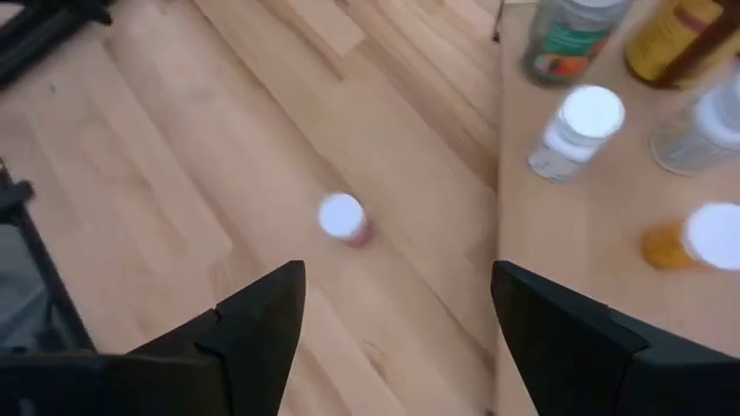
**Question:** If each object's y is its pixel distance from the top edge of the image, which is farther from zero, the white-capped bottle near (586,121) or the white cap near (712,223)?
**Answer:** the white cap

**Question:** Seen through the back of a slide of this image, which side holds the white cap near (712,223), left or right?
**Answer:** left

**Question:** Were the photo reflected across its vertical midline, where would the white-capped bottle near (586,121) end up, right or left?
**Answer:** left

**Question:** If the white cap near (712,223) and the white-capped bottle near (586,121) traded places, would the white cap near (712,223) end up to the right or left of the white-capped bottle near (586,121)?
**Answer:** left

